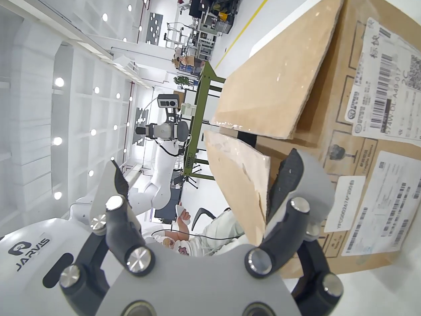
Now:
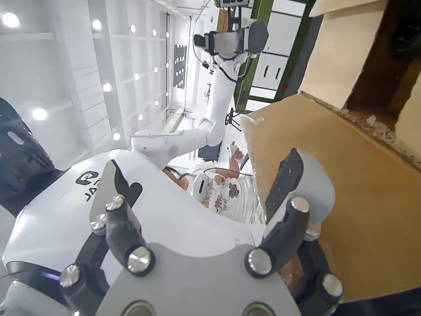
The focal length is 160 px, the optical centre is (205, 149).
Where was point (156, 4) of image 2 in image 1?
[123, 74]
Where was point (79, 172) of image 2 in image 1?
[12, 242]
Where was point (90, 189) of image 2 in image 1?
[22, 259]
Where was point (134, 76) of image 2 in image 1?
[90, 132]
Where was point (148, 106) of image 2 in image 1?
[102, 161]
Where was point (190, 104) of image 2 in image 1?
[149, 161]
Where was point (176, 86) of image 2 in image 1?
[136, 143]
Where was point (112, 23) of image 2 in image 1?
[76, 82]
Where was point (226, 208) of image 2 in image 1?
hidden
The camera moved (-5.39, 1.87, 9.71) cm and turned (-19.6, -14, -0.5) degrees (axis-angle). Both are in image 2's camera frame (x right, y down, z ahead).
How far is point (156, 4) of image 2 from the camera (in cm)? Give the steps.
In image 1: (123, 74)
Lens distortion: too large to triangulate
Depth ≈ 577.5 cm
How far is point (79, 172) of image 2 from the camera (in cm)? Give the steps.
In image 1: (12, 242)
Lens distortion: too large to triangulate
Depth ≈ 27.7 cm
